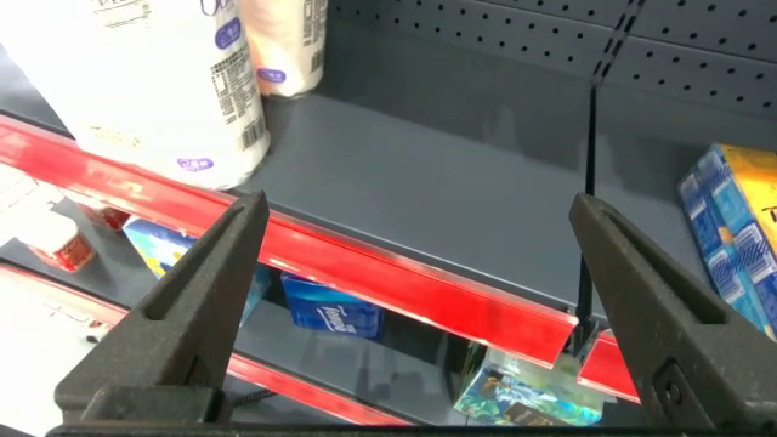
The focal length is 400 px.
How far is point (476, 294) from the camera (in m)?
0.260
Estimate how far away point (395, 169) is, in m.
0.328
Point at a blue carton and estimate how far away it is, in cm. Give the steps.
Location: (328, 310)
Edge pixels: (286, 296), (380, 330)
Span in the image = sqrt((380 - 286)^2 + (330 - 296)^2) = 100 px
Real span: about 15.7 cm
Depth = focal length * real span / span in the image = 400 * 15.7 / 100 = 62.8 cm
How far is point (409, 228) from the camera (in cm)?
29.1
